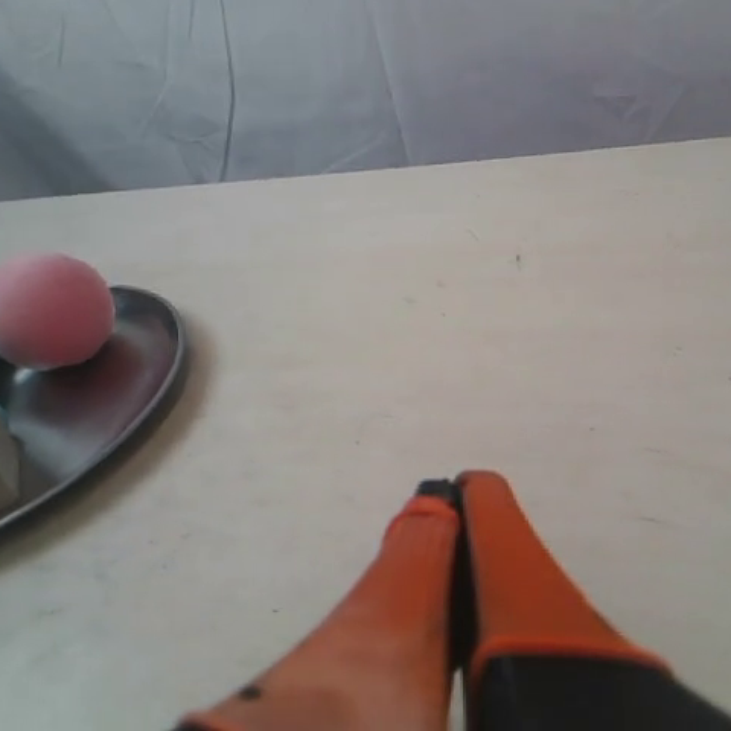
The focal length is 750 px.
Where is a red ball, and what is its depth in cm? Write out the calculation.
Location: (46, 303)
Opposite edges: (47, 255), (47, 367)
Size in pixels = 367 - 255 = 112 px
True size ≈ 7.0 cm
Distance from the camera = focal length × true size / size in pixels = 750 × 7.0 / 112 = 46.9 cm
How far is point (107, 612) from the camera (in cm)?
32.6
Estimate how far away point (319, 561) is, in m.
0.33
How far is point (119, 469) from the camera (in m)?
0.40
